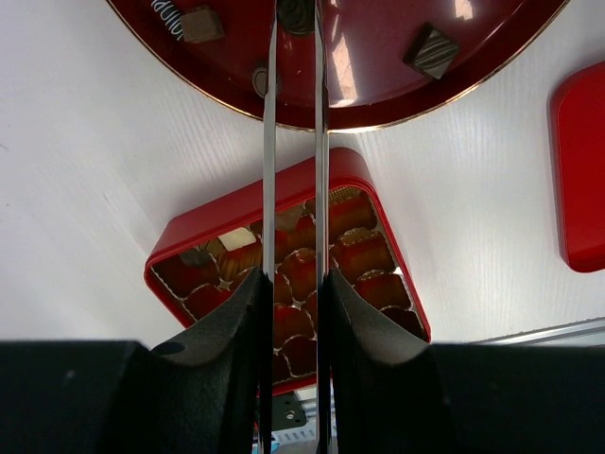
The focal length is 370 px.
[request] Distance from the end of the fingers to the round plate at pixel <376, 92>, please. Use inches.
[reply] 6.5
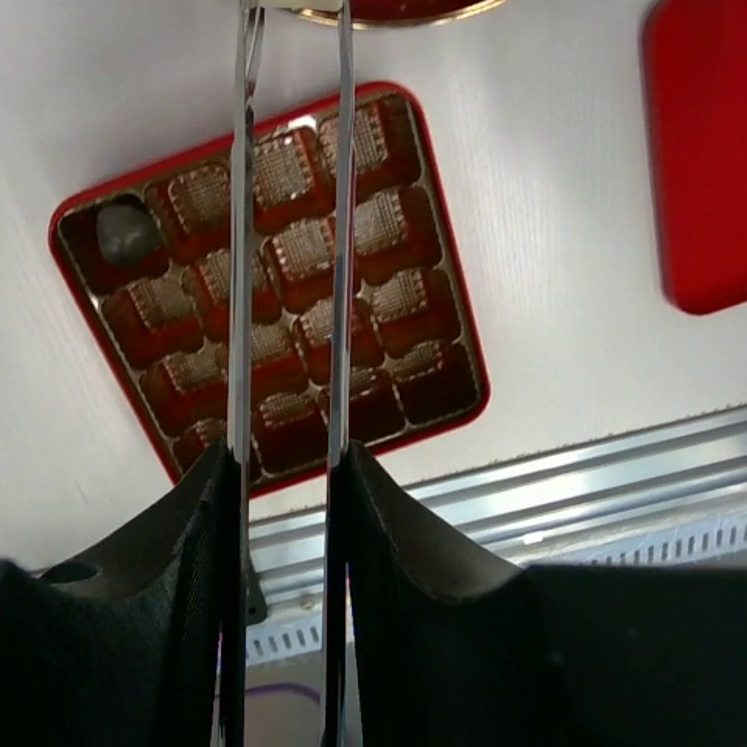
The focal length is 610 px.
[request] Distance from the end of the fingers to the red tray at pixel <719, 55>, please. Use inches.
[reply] 13.5
